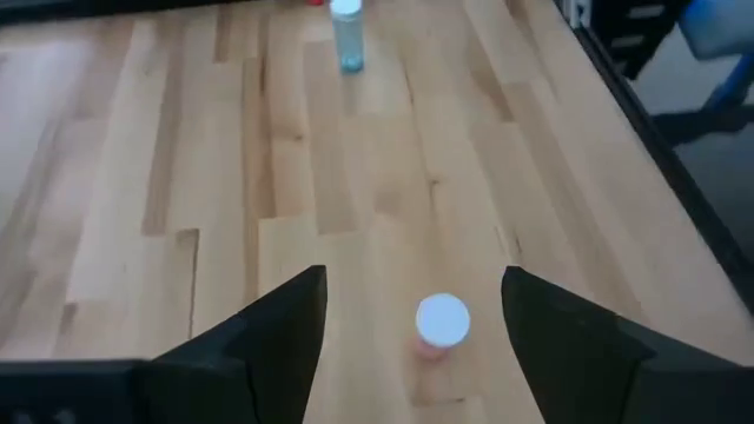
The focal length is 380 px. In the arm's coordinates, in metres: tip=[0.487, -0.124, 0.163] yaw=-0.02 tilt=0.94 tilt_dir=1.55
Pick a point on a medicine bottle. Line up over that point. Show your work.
Medicine bottle: at (444, 324)
Where the gripper would land: (399, 382)
Gap right in the picture ~ 0.020 m
Gap up in the picture ~ 0.015 m
Picture right, in the arm's axes = (cos(yaw), sin(yaw)) = (cos(-0.02), sin(-0.02)) = (1.000, -0.020)
Picture up, in the arm's axes = (-sin(yaw), cos(yaw)) = (0.020, 1.000)
Move = gap right * picture right + gap up * picture up = 0.020 * (1.000, -0.020) + 0.015 * (0.020, 1.000) = (0.020, 0.015) m
New position = tip + move = (0.487, -0.124) + (0.020, 0.015) = (0.507, -0.109) m
Distance to move = sqrt(0.020**2 + 0.015**2) = 0.025 m
Lined up to begin with (within 0.02 m)? 0.025 >= 0.02, so no
